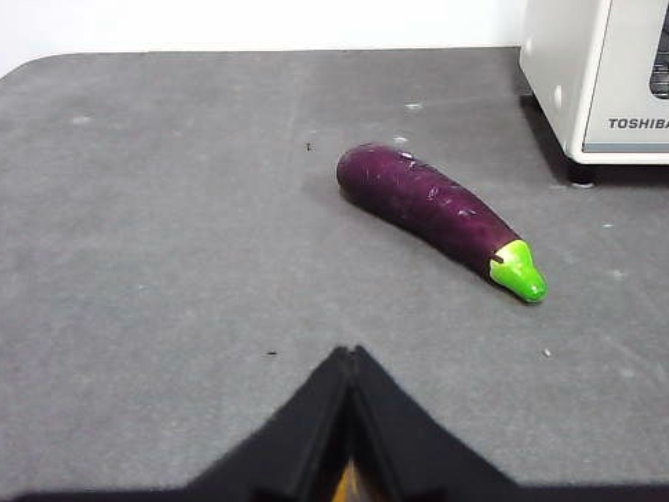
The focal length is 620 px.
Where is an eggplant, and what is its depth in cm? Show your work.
Pixel: (382, 178)
Edge pixels: (432, 244), (464, 188)
Apparent size = √((464 - 432)² + (244 - 188)²) = 64 px
Actual size ≈ 3.8 cm
Depth = focal length × actual size / apparent size = 620 × 3.8 / 64 = 36.8 cm
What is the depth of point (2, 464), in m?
0.25
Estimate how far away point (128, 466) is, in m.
0.25
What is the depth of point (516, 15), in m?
0.72
